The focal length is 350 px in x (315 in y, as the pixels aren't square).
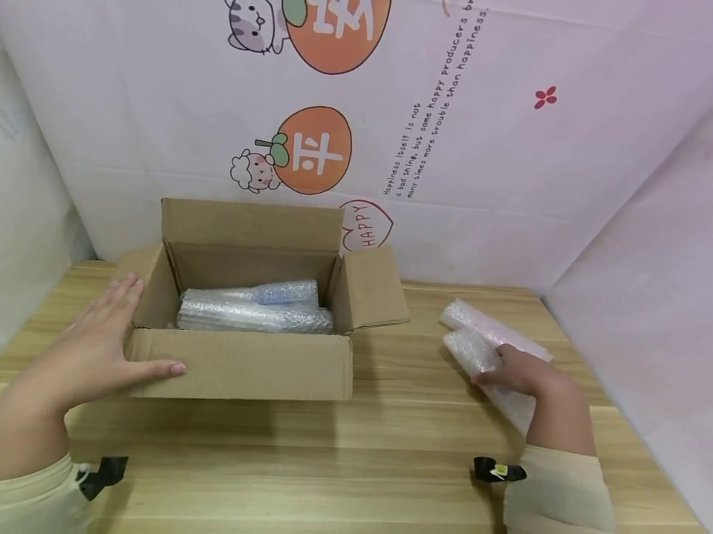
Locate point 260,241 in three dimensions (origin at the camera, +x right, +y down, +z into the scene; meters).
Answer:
(-0.142, -0.042, 0.510)

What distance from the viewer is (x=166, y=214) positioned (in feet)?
1.517

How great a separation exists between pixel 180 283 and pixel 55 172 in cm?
30.5

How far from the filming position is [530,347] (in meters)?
0.677

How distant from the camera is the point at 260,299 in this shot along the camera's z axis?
0.541 metres

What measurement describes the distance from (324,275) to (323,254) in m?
0.049

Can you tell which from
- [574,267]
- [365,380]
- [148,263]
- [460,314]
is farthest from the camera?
[574,267]

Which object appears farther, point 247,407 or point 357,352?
point 357,352

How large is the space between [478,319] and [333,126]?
47.2cm

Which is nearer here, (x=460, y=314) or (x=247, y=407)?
(x=247, y=407)

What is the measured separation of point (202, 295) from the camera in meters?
0.473

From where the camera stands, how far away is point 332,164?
58.3cm

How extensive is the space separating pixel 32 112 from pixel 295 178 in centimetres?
41.1

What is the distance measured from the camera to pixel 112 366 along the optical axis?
0.317 metres

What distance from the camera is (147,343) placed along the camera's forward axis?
0.377 meters

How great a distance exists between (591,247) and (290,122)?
650mm

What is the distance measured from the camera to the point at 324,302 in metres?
0.614

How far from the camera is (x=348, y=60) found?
46.9 centimetres

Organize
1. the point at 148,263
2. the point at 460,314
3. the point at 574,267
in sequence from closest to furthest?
the point at 148,263 < the point at 460,314 < the point at 574,267

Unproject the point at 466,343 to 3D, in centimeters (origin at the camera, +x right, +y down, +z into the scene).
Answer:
(18.6, 14.5, 63.8)

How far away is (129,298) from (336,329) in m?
0.285

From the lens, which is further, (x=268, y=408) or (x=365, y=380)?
(x=365, y=380)

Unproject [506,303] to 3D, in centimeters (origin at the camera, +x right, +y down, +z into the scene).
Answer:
(34.3, 9.4, 87.4)
